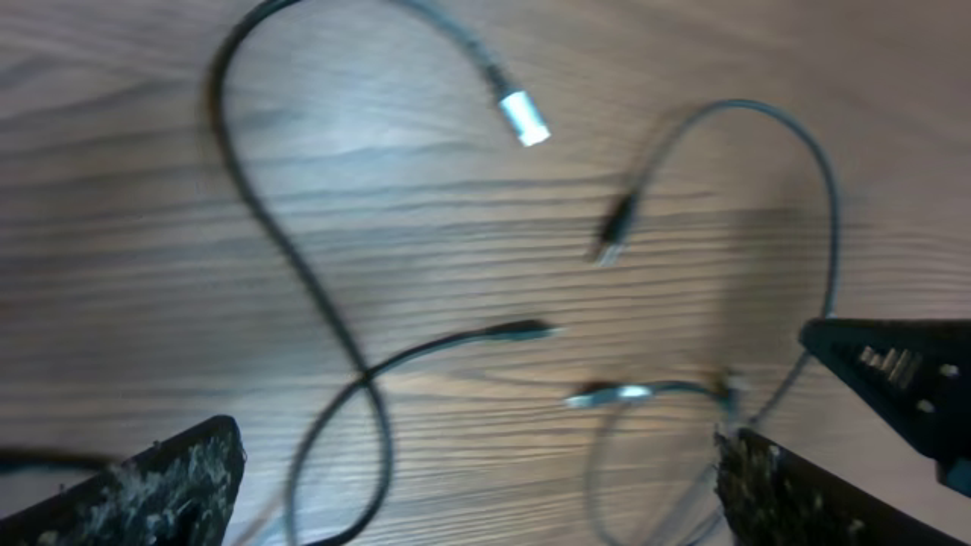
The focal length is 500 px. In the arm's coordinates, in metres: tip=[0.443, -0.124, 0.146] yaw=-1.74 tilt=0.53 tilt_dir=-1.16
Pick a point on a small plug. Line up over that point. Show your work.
Small plug: pixel (609, 247)
Going straight down, the gripper lands at: (342, 293)
Offset right in the picture ≈ 0.154 m
Offset up in the picture ≈ 0.014 m
Picture right, in the arm's axes = (cos(yaw), sin(yaw)) = (cos(-1.74), sin(-1.74)) = (-0.168, -0.986)
Picture up, in the arm's axes = (-sin(yaw), cos(yaw)) = (0.986, -0.168)
Move = offset right × picture right + offset up × picture up = 0.154 × (-0.168, -0.986) + 0.014 × (0.986, -0.168) = (-0.012, -0.154) m
New position = tip + move = (0.443, -0.124) + (-0.012, -0.154) = (0.431, -0.278) m
Length of the move = √((-0.012)² + (-0.154)²) = 0.154 m
Lined up before the move (within 0.02 m)? 0.154 ≥ 0.02, so no
